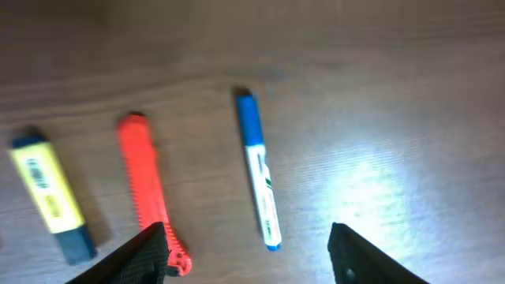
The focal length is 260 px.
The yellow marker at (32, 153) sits 20 cm from the gripper's fingertips.
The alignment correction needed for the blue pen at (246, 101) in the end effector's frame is 0 cm to the left and 2 cm up.
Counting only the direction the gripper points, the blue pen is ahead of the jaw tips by 12 cm.
